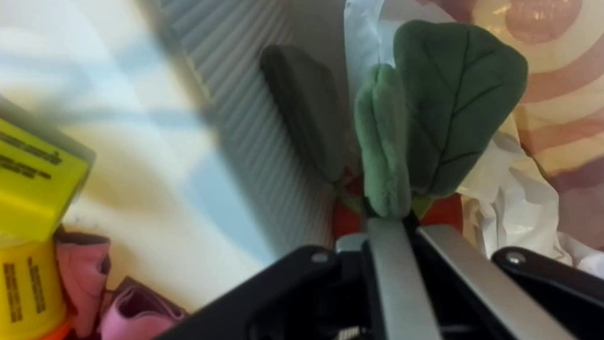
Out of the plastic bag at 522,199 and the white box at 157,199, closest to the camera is the white box.
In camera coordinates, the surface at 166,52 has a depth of 16 cm.
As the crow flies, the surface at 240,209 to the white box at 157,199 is 4 cm.
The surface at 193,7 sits 18 cm from the camera.
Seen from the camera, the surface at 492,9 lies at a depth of 28 cm.
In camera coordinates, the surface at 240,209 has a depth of 20 cm.
